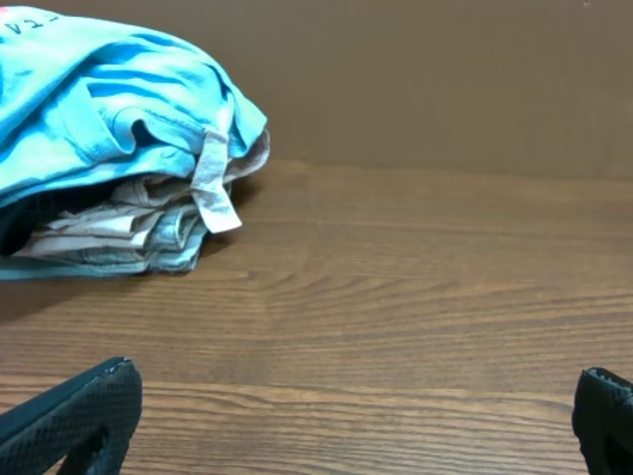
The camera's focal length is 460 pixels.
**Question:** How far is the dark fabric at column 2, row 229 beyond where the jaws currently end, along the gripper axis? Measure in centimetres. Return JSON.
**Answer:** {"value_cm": 18.6}

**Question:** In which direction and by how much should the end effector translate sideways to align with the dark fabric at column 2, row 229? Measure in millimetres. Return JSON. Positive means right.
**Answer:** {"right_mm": -230}

